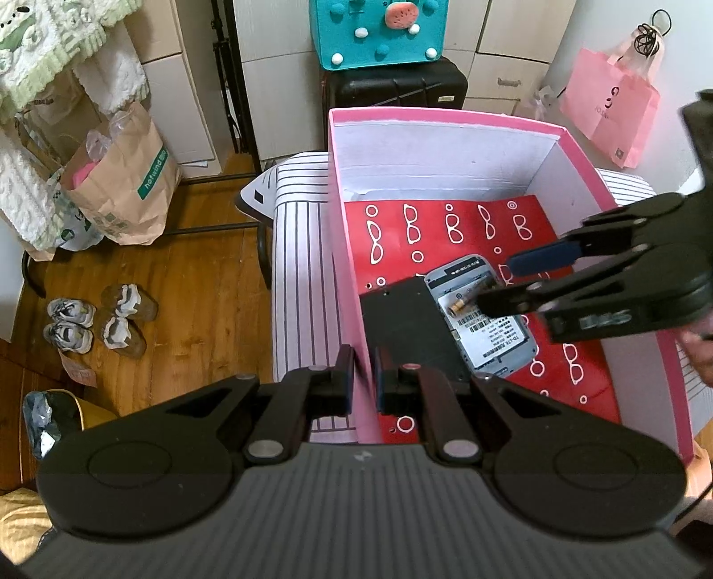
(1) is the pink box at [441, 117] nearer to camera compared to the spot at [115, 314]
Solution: yes
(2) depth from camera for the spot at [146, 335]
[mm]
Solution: Its depth is about 876 mm.
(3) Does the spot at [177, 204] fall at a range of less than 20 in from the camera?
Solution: no
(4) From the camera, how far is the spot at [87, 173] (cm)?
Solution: 62.9 cm.
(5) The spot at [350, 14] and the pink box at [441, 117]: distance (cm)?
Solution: Approximately 51.9 cm.
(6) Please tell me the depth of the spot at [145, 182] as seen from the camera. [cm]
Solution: The depth is 74.8 cm.
